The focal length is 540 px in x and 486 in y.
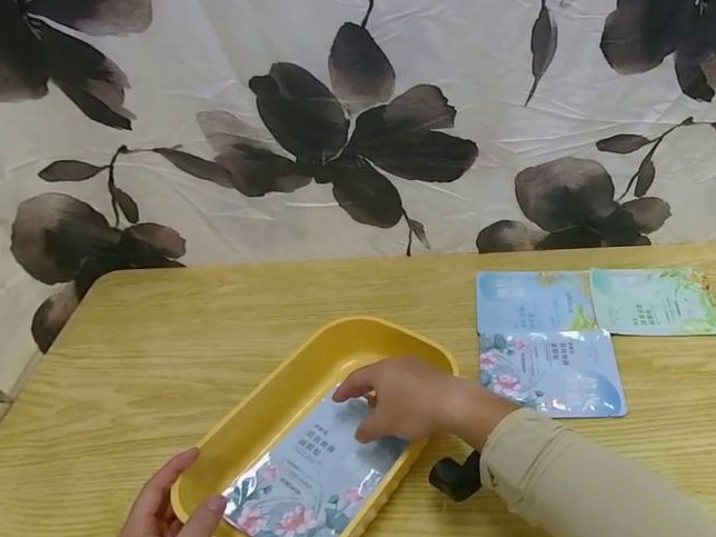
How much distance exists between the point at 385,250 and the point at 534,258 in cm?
19.9

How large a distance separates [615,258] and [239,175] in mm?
480

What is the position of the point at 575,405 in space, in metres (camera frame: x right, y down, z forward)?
(0.217, 0.157, 0.524)

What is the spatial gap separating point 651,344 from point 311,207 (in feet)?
1.443

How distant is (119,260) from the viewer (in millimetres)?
799

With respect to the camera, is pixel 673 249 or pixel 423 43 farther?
pixel 673 249

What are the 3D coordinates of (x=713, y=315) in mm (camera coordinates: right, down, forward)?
(409, 64, 560)

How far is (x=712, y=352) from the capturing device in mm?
533

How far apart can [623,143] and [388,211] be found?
29.6cm

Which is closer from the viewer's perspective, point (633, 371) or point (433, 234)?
point (633, 371)

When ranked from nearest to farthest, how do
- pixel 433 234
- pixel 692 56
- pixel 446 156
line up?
pixel 692 56
pixel 446 156
pixel 433 234

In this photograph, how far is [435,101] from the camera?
0.555 meters

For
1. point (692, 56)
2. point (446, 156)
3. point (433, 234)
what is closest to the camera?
point (692, 56)

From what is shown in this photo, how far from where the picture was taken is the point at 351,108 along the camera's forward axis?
1.911ft

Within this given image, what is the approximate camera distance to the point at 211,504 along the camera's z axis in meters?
0.465

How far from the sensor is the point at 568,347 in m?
0.572

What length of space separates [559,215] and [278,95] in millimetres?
361

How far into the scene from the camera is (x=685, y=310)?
0.574 meters

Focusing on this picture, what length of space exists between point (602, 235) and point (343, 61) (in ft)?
1.298

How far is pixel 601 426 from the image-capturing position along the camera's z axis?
0.505 metres

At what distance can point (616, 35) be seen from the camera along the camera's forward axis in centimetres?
48.1

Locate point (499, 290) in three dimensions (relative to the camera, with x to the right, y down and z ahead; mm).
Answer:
(169, 31, 645)
